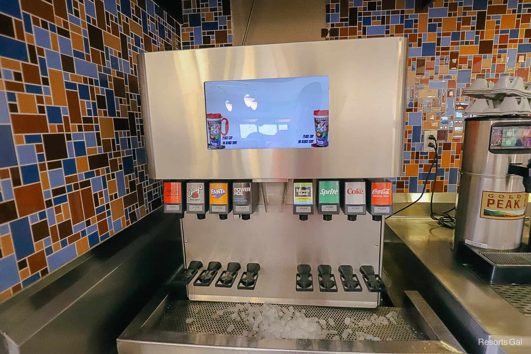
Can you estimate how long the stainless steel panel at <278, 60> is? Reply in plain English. I'd put the stainless steel panel at <278, 60> at 79.1 centimeters.
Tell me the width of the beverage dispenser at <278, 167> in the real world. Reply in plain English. Probably around 81.9 centimeters.
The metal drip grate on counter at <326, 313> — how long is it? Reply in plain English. It's 85.5 centimeters long.
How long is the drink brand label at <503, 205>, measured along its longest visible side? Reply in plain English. Around 15.7 centimeters long.
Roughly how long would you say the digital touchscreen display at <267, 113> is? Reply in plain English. About 37.3 centimeters, I think.
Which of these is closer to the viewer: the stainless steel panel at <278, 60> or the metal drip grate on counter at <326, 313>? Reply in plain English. That's the stainless steel panel.
